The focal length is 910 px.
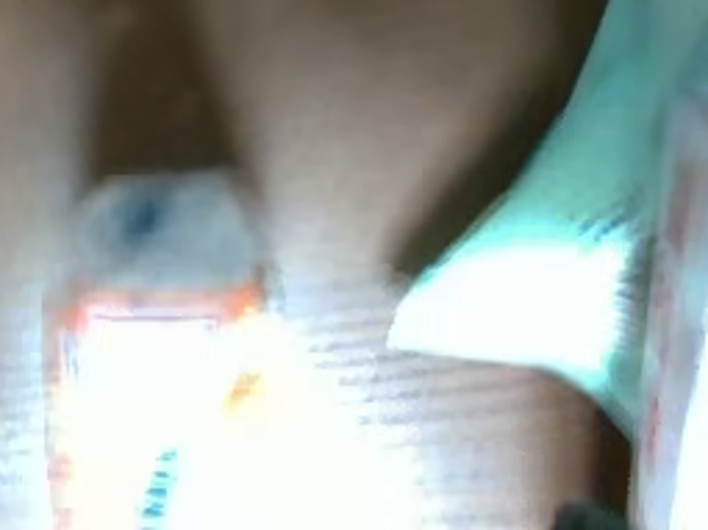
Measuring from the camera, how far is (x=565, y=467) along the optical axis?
186mm

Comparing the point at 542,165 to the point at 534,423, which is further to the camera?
the point at 534,423

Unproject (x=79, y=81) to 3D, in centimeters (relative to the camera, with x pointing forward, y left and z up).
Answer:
(14.3, 4.5, 3.0)

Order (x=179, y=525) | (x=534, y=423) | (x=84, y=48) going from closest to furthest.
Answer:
(x=179, y=525) < (x=84, y=48) < (x=534, y=423)

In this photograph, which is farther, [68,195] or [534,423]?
[534,423]

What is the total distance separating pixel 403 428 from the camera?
0.579ft

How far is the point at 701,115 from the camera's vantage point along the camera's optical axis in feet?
0.38

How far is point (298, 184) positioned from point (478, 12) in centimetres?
4.0

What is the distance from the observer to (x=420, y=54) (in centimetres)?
15.3

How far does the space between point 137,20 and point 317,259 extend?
52 mm

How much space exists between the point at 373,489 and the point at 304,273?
0.05m

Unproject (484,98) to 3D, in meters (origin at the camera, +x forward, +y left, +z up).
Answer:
(0.157, -0.021, 0.028)

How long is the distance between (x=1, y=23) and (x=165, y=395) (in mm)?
70

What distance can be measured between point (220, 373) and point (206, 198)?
4.4 cm

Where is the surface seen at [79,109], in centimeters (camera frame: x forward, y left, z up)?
(14.4, 4.6, 2.6)

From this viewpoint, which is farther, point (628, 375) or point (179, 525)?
point (628, 375)

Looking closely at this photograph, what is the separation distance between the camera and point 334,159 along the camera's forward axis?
156mm

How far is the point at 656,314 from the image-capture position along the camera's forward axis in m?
0.14

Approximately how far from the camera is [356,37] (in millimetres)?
150

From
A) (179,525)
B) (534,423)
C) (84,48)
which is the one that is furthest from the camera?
(534,423)

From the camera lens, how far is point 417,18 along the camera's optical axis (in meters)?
0.15

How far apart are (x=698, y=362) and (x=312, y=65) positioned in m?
0.07

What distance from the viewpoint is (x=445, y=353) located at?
0.17 meters
